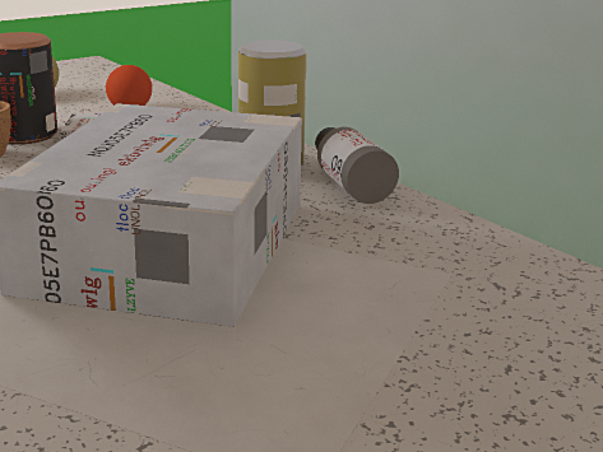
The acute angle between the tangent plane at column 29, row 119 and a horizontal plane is 90 deg.
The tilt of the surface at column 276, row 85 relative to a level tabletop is 90 deg.
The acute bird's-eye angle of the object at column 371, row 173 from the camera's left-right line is 71 deg.
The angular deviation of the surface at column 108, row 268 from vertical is 0 deg.
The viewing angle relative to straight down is 66 deg.
